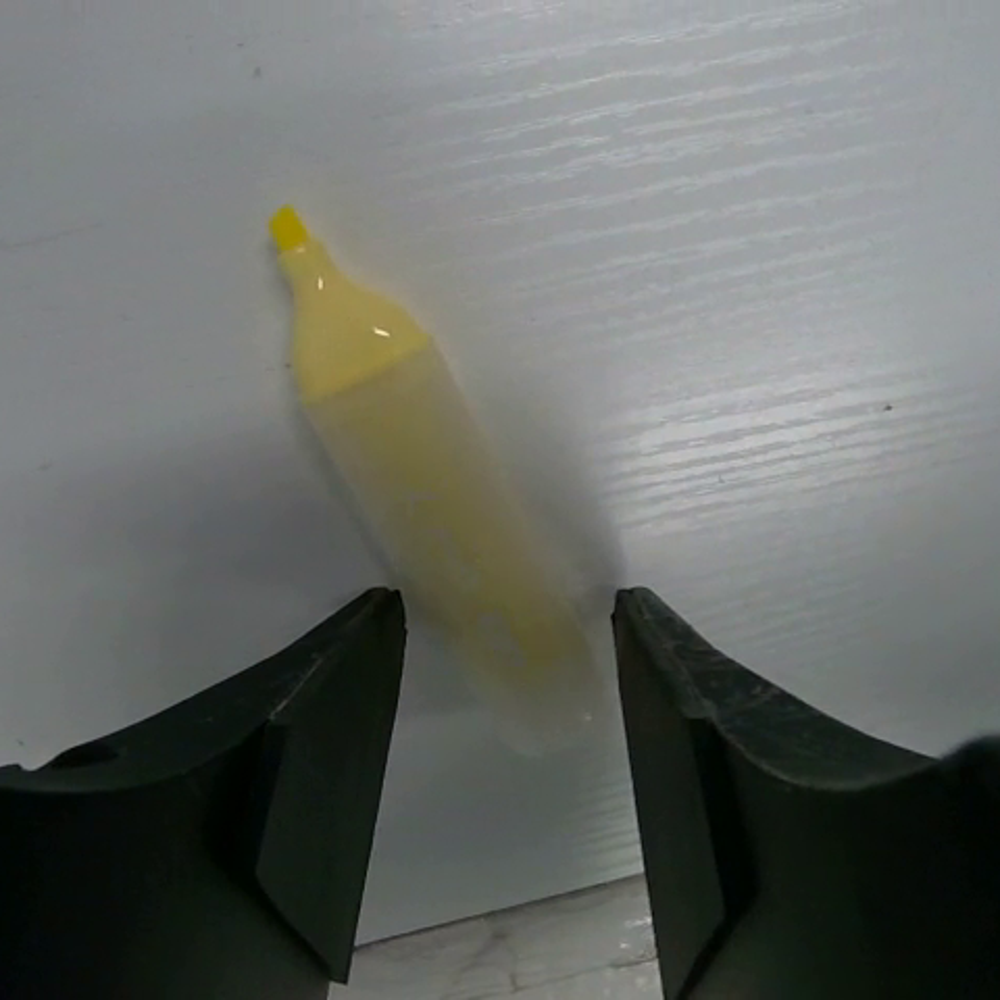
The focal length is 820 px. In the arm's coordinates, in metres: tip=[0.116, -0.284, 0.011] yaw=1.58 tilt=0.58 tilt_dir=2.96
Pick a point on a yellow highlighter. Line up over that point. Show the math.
Yellow highlighter: at (382, 396)
Spot straight below the gripper: (500, 597)
Offset right in the image ≈ -0.019 m
Offset up in the image ≈ 0.038 m
Image right, in the arm's axes = (cos(yaw), sin(yaw)) = (cos(1.58), sin(1.58)) = (-0.009, 1.000)
Image up, in the arm's axes = (-sin(yaw), cos(yaw)) = (-1.000, -0.009)
Move = offset right · image right + offset up · image up = -0.019 · (-0.009, 1.000) + 0.038 · (-1.000, -0.009) = (-0.038, -0.019) m
Goal = tip + move = (0.116, -0.284) + (-0.038, -0.019) = (0.078, -0.303) m
Length of the move = √((-0.038)² + (-0.019)²) = 0.042 m
Lined up to begin with (within 0.02 m)? 0.042 ≥ 0.02, so no
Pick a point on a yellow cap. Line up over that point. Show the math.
Yellow cap: at (288, 230)
Spot straight below the gripper: (500, 597)
Offset right in the image ≈ -0.031 m
Offset up in the image ≈ 0.064 m
Image right, in the arm's axes = (cos(yaw), sin(yaw)) = (cos(1.58), sin(1.58)) = (-0.009, 1.000)
Image up, in the arm's axes = (-sin(yaw), cos(yaw)) = (-1.000, -0.009)
Move = offset right · image right + offset up · image up = -0.031 · (-0.009, 1.000) + 0.064 · (-1.000, -0.009) = (-0.064, -0.032) m
Goal = tip + move = (0.116, -0.284) + (-0.064, -0.032) = (0.052, -0.316) m
Length of the move = √((-0.064)² + (-0.032)²) = 0.072 m
Lined up to begin with (within 0.02 m)? 0.072 ≥ 0.02, so no
